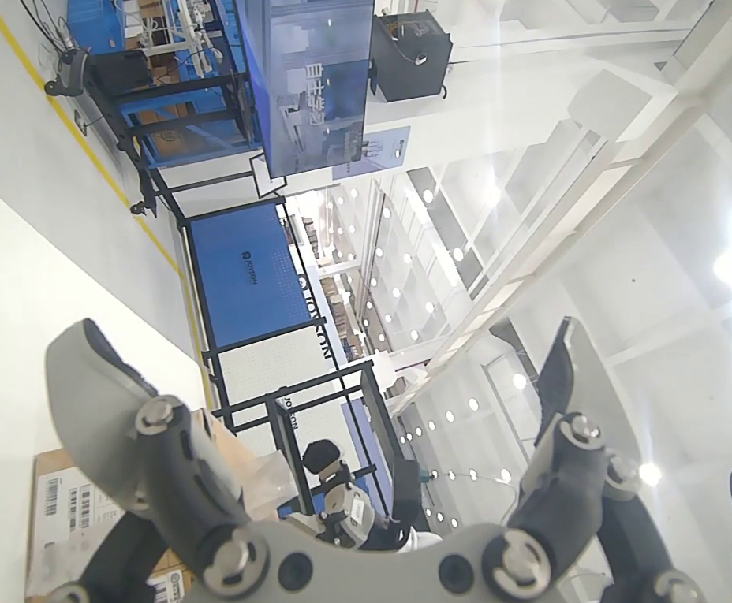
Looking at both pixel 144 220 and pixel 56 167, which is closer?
pixel 56 167

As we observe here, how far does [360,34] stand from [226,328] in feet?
8.818

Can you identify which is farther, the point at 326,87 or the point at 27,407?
the point at 326,87

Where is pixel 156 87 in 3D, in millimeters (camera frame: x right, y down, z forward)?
(-1349, -1376, 2412)

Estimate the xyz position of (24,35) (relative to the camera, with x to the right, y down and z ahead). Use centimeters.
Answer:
(-169.4, -131.9, 176.0)

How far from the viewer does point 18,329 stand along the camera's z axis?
377 mm

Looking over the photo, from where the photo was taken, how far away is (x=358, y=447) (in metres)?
3.346

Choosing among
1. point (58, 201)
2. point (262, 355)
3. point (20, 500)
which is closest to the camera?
point (20, 500)

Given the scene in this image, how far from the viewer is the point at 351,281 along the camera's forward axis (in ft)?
19.701

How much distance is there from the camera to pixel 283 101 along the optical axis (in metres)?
2.638

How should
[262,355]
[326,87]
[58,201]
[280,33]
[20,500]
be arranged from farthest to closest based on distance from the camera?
[262,355], [326,87], [280,33], [58,201], [20,500]

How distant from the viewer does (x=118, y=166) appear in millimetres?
2681

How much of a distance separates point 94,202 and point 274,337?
1.886 meters

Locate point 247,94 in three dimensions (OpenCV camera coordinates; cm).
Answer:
(-79.5, -138.4, 252.7)

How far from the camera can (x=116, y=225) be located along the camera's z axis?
2.384 metres

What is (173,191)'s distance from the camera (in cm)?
342.4

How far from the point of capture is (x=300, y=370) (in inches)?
139.55

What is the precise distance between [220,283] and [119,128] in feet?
5.459

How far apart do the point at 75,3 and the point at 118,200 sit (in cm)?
139.0

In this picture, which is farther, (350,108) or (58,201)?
(350,108)

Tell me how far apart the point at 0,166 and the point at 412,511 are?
1.878m

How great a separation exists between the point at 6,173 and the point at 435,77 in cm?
373.6

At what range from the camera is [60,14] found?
2273 millimetres
